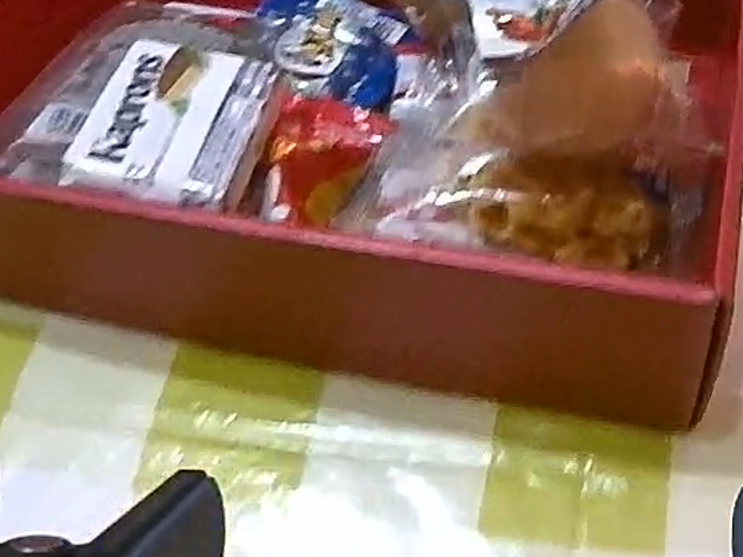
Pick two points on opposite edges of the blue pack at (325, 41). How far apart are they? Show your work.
Actual span: about 5.4 cm
Edges: (265, 28), (396, 57)
Span in the image = sqrt((396 - 265)^2 + (57 - 28)^2) = 134 px
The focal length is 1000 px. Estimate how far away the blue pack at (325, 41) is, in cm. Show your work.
Depth = focal length * actual span / span in the image = 1000 * 5.4 / 134 = 40.3 cm
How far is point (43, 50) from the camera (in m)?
0.380
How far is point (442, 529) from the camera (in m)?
0.284
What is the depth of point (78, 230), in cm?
28.9
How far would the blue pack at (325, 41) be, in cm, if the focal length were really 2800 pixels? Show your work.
Depth = focal length * actual span / span in the image = 2800 * 5.4 / 134 = 112.8 cm
